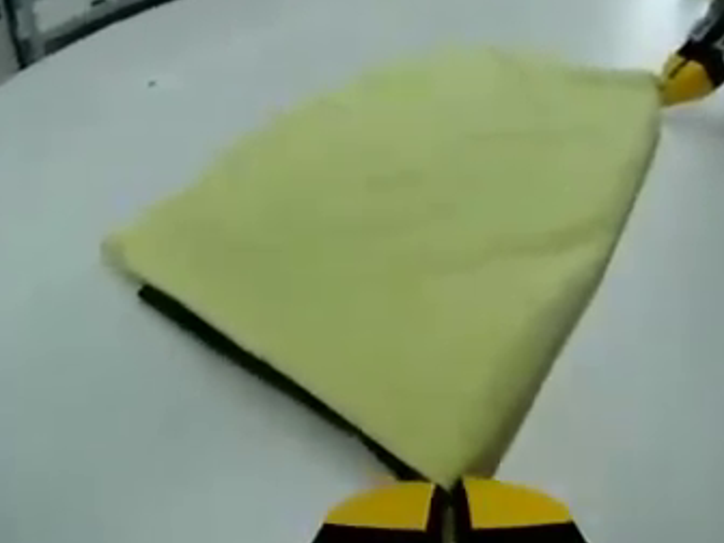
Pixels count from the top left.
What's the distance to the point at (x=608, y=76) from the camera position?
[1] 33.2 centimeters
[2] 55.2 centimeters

1

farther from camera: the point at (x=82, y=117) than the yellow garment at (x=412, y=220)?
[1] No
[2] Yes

2

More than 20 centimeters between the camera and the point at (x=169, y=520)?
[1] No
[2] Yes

1

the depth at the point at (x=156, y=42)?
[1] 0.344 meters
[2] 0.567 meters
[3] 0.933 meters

2

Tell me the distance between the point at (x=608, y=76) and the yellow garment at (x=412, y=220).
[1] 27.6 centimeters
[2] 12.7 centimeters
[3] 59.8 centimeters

1

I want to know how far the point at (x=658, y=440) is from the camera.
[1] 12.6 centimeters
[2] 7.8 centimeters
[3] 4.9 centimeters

1

